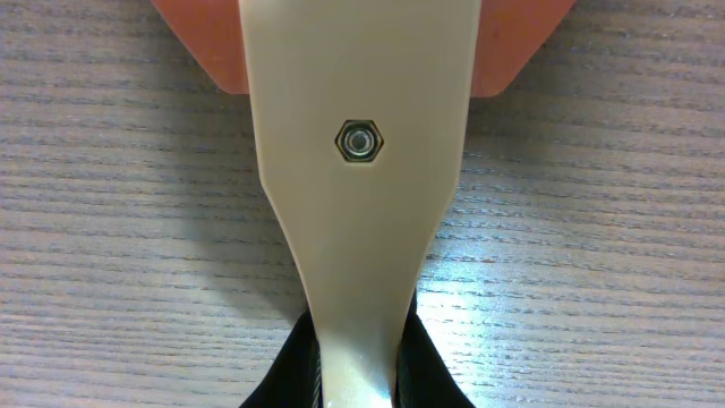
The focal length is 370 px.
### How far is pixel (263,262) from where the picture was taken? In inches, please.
3.5

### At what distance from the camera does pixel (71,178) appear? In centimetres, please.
8.0

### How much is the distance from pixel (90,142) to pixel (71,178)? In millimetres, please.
11

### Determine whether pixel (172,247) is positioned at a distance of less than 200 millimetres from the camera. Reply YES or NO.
YES.

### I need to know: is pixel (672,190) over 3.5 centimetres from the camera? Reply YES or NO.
YES.

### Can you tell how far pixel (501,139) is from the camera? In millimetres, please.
76

